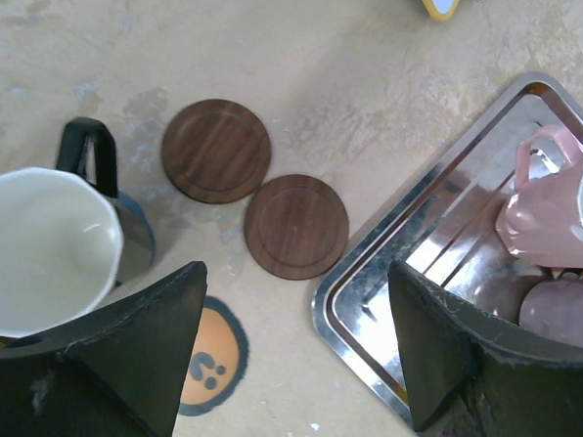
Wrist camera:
| approach-axis distance from the fingertips to the bare dark brown coaster @ [216, 151] | 16.9 centimeters |
| the bare dark brown coaster @ [216, 151] left/right of gripper | left |
| fingertip-to-bare orange-brown coaster @ [218, 363] distance | 20.1 centimeters |
